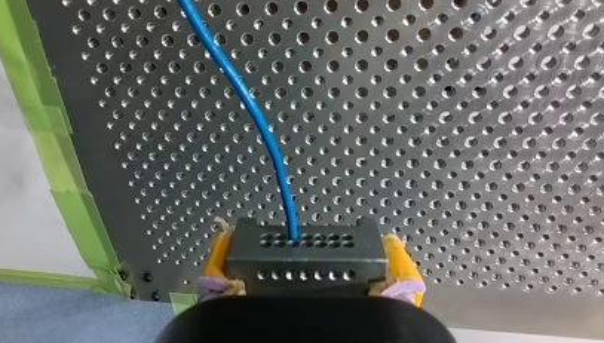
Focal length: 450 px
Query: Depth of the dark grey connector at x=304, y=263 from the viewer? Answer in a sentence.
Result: From the lens, the dark grey connector at x=304, y=263 is about 0.113 meters away.
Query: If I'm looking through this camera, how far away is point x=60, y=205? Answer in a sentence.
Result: By my estimate, point x=60, y=205 is 0.447 meters from the camera.
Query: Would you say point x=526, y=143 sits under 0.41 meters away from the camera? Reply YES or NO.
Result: YES
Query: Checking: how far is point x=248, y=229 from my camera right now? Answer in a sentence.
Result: By my estimate, point x=248, y=229 is 0.123 meters from the camera.
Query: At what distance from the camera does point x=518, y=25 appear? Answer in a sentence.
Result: Point x=518, y=25 is at a depth of 0.284 meters.
